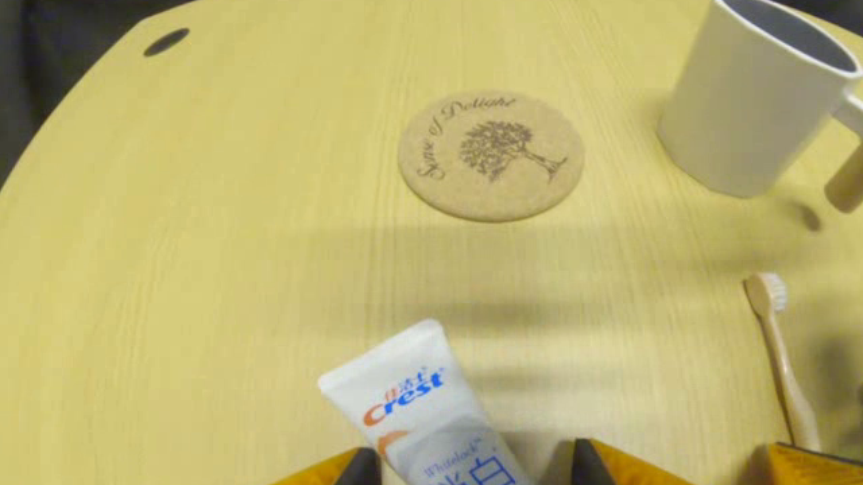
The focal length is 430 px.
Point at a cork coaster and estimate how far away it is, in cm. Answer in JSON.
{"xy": [492, 151], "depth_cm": 20.2}
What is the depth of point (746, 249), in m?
0.182
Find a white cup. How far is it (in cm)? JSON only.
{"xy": [769, 80], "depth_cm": 12.2}
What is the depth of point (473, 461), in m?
0.129
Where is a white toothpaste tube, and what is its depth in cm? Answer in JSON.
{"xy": [402, 407], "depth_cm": 13.9}
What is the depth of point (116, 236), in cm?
18.7
